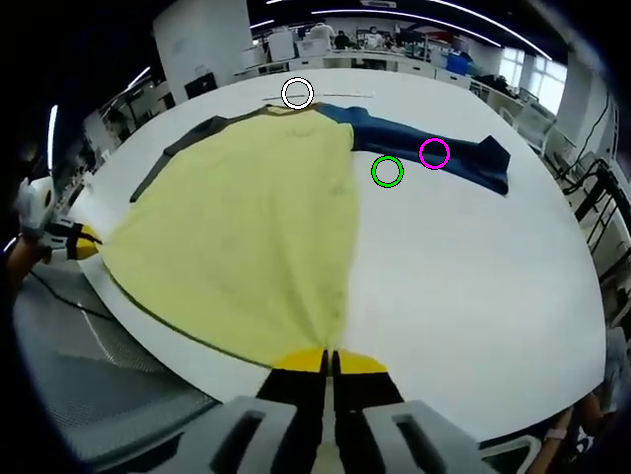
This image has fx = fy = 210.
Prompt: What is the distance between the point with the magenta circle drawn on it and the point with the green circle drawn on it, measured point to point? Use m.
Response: Just about 0.088 m.

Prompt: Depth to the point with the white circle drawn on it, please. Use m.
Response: Depth: 0.432 m.

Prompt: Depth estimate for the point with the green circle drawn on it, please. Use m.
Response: 0.207 m from the camera.

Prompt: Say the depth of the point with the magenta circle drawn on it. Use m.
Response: 0.225 m or so.

